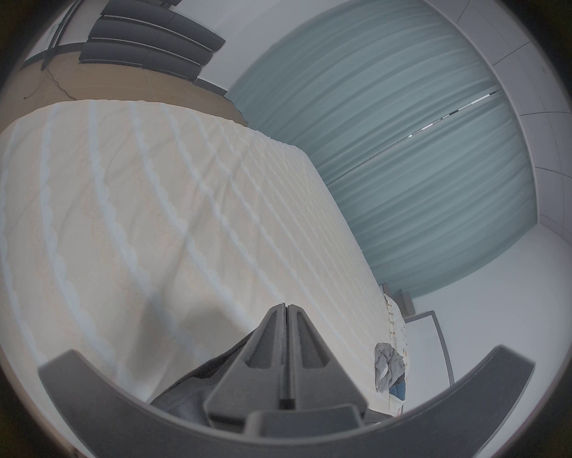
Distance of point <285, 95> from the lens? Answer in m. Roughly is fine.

Approximately 1.28 meters.

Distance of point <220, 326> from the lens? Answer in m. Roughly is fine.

Approximately 0.17 meters.

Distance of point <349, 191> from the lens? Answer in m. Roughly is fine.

Approximately 1.37 meters.

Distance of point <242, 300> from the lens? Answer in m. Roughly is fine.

Approximately 0.21 meters.

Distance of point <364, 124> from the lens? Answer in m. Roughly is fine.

Approximately 1.11 meters.

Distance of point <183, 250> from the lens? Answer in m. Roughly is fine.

Approximately 0.17 meters.

